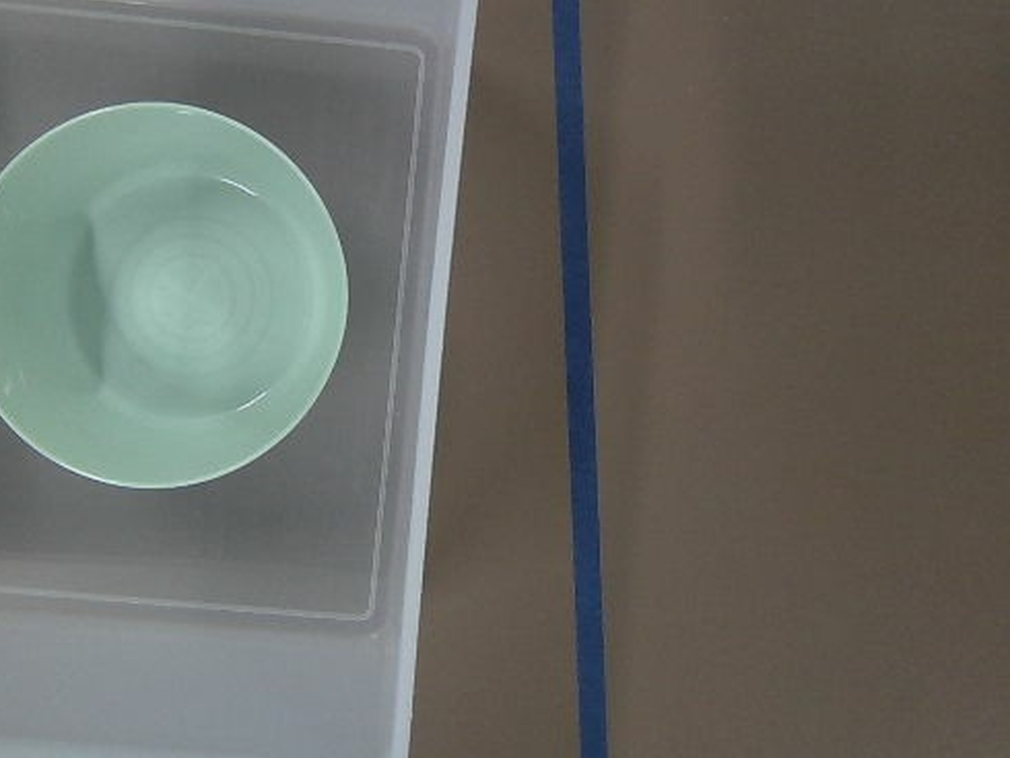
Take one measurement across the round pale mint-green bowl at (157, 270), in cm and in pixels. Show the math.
True size ≈ 12.0 cm
Opposite edges: (154, 104), (154, 487)
Size in pixels = 487 - 104 = 383 px
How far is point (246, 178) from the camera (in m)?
0.335
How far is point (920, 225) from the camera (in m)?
0.356
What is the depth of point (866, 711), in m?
0.355
